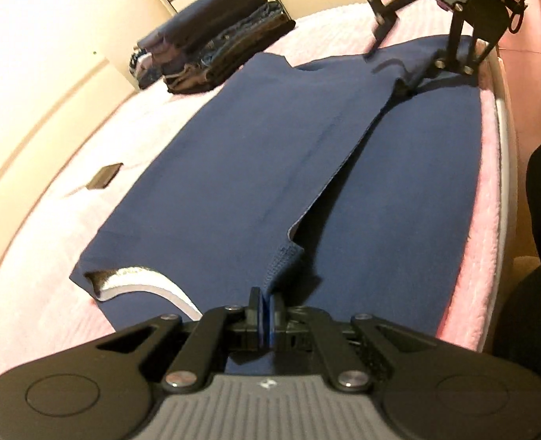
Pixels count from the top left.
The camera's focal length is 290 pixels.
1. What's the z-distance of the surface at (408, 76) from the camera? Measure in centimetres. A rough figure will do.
22 centimetres.
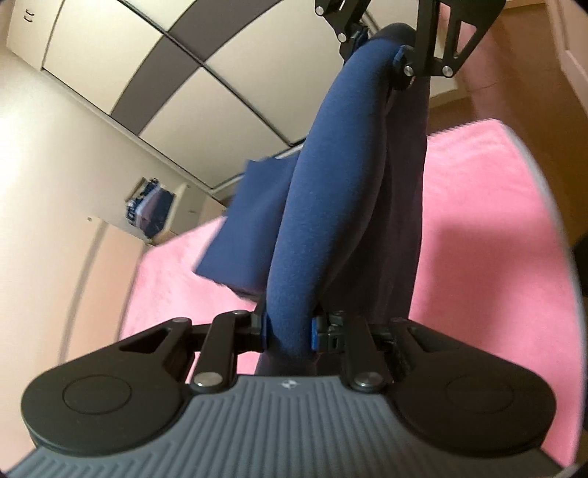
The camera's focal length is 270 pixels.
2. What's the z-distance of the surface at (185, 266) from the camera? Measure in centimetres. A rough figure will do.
109 centimetres.
